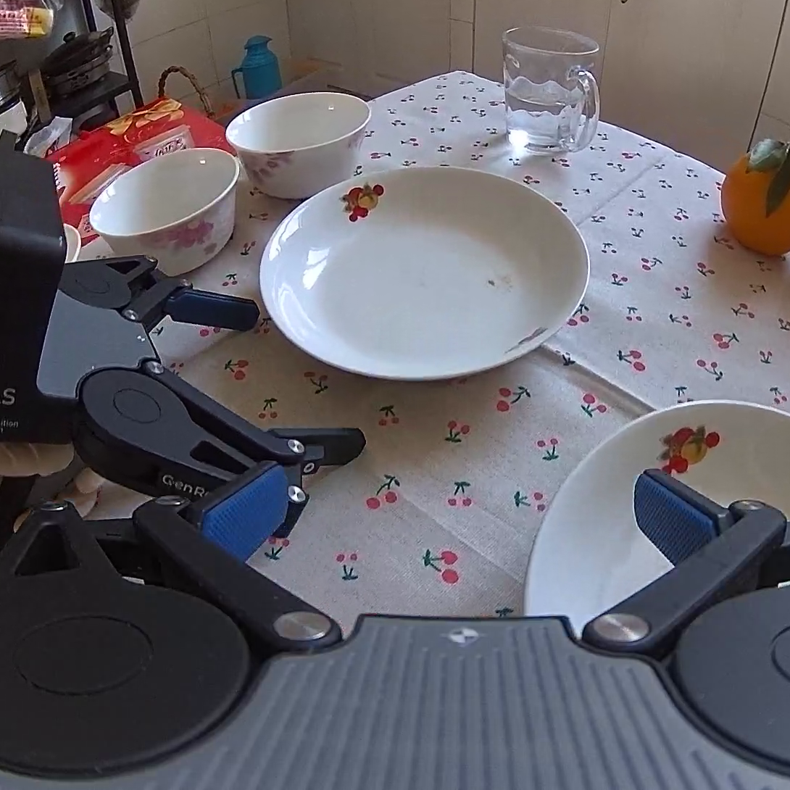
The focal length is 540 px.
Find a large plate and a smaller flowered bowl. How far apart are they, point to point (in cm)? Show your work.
Large plate: at (410, 275), depth ≈ 32.6 cm
Smaller flowered bowl: at (169, 209), depth ≈ 34.5 cm
Gap across the image ≈ 19.1 cm
Depth gap = 34.5 − 32.6 = 1.9 cm
Total distance = √(gap across the image² + depth gap²) = √(19.1² + 1.9²) = 19.2 cm
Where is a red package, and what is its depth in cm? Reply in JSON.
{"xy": [88, 163], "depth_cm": 50.6}
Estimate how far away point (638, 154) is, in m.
0.44
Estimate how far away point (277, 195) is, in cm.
36.5
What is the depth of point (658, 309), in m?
0.31
